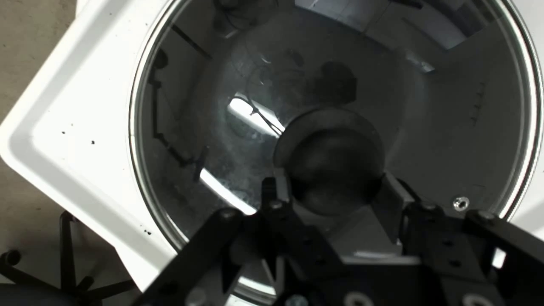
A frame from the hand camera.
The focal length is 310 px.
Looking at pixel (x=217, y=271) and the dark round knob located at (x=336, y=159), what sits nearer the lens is pixel (x=217, y=271).
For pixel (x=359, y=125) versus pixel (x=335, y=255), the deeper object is pixel (x=359, y=125).
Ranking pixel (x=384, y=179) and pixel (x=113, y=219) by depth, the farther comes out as pixel (x=113, y=219).
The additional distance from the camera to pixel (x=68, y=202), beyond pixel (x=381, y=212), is 18 cm.
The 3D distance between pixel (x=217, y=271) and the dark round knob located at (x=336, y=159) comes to 8 cm.
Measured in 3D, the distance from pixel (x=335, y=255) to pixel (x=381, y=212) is 7 cm.
